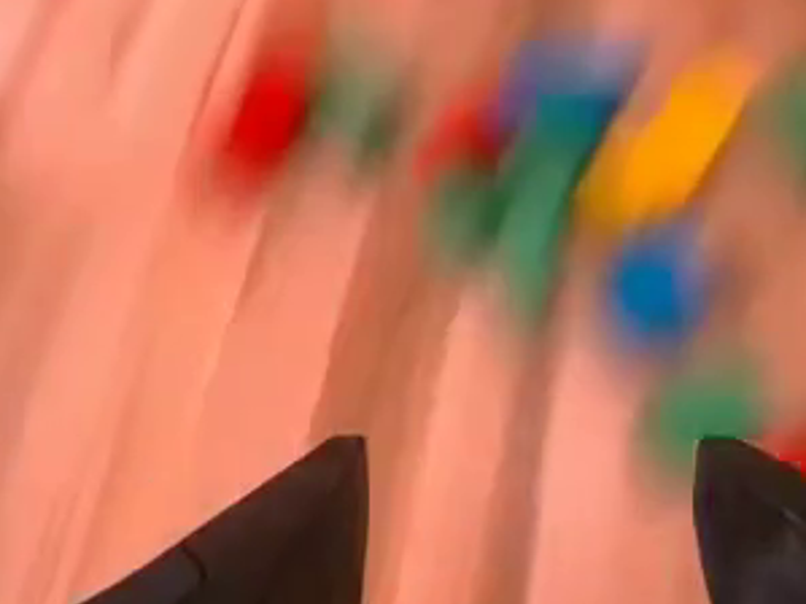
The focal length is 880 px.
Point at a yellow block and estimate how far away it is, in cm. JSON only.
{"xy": [651, 168], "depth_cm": 35.0}
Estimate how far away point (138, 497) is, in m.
0.32
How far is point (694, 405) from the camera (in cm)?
32.2
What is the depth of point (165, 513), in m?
0.32
